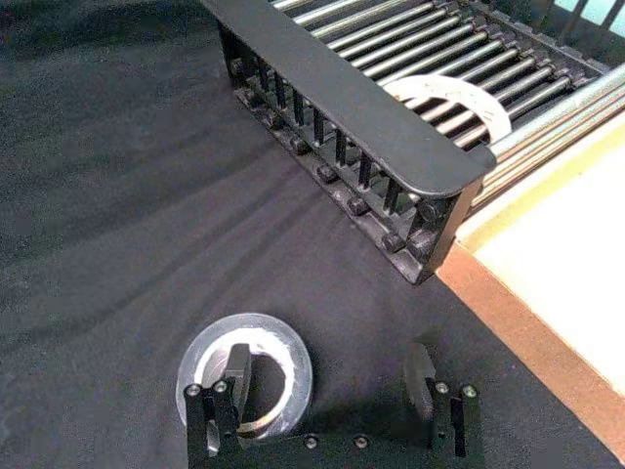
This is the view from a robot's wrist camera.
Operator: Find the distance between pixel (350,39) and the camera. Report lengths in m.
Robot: approximately 0.331m
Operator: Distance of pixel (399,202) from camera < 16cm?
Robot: no
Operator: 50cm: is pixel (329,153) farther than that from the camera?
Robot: no
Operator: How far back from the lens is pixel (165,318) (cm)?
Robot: approximately 20.8cm
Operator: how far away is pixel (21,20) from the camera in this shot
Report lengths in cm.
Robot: approximately 39.4cm
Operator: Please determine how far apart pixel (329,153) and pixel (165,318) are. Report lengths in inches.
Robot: approximately 5.4in
